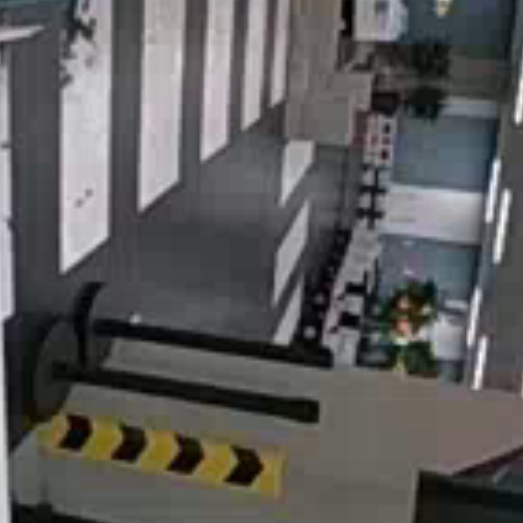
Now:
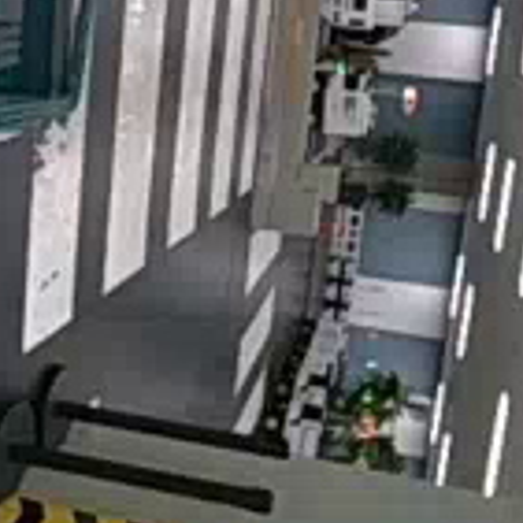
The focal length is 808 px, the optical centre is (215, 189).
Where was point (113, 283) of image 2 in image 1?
[148, 200]
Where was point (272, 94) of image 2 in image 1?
[301, 0]
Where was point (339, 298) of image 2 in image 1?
[373, 207]
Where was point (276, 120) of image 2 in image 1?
[306, 27]
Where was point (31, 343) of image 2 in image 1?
[69, 262]
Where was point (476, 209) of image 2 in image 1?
[512, 112]
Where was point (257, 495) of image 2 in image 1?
[303, 405]
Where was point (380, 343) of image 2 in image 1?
[415, 250]
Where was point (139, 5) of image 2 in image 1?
out of view
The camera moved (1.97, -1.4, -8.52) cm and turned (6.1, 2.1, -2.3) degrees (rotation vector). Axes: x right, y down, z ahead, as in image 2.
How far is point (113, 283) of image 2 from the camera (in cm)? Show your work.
In image 1: (148, 200)
Lens distortion: small
With the camera's turn undone = (148, 200) rotated by (-6.1, -2.1, 2.3) degrees = (115, 283)
Disparity in x = 115 - 113 = 2 px, too small to triangulate
Estimated depth ≈ 351.4 cm
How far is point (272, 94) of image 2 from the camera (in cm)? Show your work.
In image 1: (301, 0)
Lens distortion: small
With the camera's turn undone = (301, 0) rotated by (-6.1, -2.1, 2.3) degrees = (275, 92)
Disparity in x = 275 - 272 = 3 px, too small to triangulate
Estimated depth ≈ 696.7 cm
